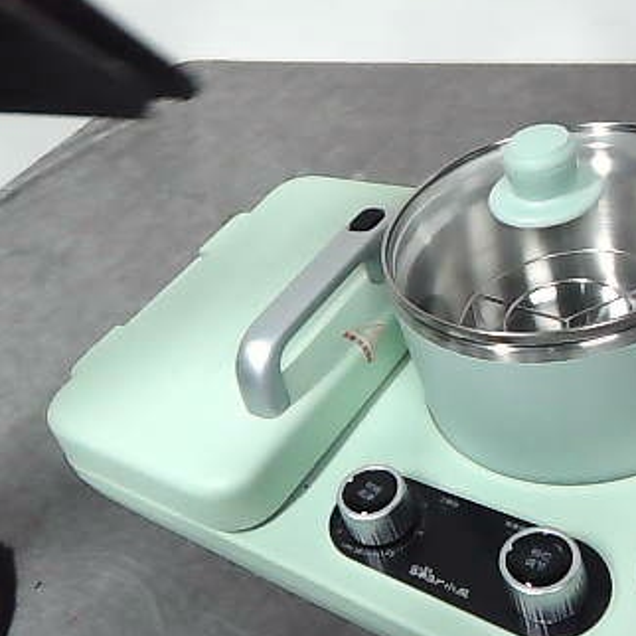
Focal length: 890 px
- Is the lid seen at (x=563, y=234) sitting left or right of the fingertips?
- Right.
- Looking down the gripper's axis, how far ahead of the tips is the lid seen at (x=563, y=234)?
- 28.2 cm.
